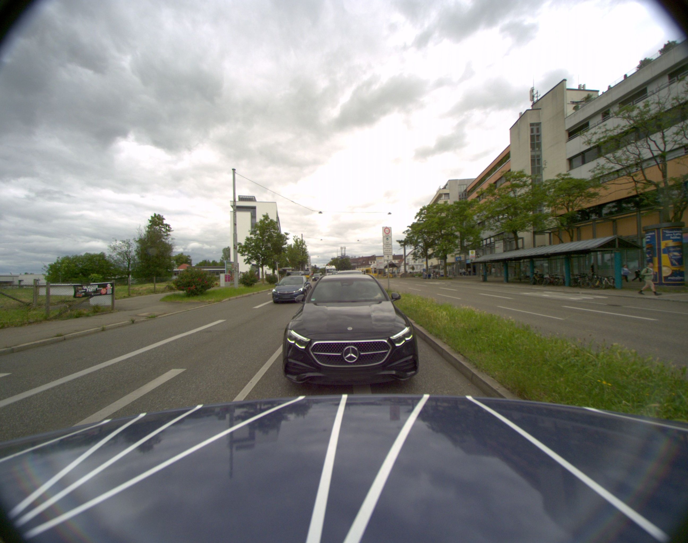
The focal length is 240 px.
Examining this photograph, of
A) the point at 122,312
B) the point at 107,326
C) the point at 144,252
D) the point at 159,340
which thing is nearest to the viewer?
the point at 159,340

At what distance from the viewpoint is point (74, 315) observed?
29.0 ft

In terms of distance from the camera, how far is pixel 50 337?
21.8 feet

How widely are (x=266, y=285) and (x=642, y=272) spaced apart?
98.4 feet

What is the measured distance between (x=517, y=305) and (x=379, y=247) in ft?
24.9

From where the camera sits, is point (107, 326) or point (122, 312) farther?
point (122, 312)

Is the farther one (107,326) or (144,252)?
(144,252)

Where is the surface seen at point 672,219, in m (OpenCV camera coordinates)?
(22.80, -3.84, 16.84)

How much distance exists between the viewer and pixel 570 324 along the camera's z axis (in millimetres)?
7617

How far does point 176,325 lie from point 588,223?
127ft

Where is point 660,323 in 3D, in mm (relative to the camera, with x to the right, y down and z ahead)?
(10344, 1615, 7935)

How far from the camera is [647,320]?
831cm

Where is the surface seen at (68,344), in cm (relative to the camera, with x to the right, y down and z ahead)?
(-726, 184, 634)

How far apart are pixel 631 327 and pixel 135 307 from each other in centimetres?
2012

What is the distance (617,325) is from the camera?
753cm

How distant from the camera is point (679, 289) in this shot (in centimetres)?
1447

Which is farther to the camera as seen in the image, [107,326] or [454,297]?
[454,297]

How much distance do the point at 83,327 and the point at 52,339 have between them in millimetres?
1598

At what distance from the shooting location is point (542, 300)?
13.9 metres

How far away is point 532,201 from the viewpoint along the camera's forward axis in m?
27.1

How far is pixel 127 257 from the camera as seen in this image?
1754 inches

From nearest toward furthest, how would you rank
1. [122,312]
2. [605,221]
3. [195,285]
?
[122,312], [195,285], [605,221]

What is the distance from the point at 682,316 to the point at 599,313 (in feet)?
8.62
